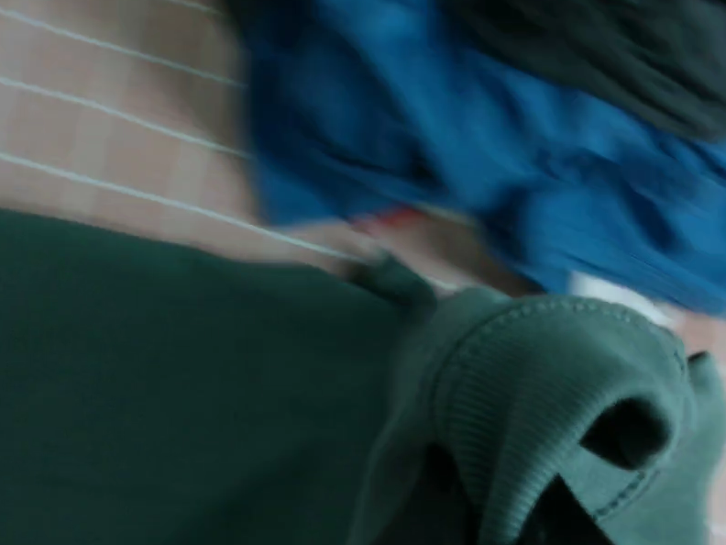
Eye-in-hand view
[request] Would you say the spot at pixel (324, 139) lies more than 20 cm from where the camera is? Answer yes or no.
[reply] Yes
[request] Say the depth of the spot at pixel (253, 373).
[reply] Roughly 39.1 cm
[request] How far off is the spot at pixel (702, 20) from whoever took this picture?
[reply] Roughly 32.9 cm
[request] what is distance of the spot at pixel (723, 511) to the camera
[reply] Roughly 39.9 cm
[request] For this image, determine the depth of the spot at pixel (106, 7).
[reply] Roughly 46.3 cm
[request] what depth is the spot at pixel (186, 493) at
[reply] Roughly 36.5 cm
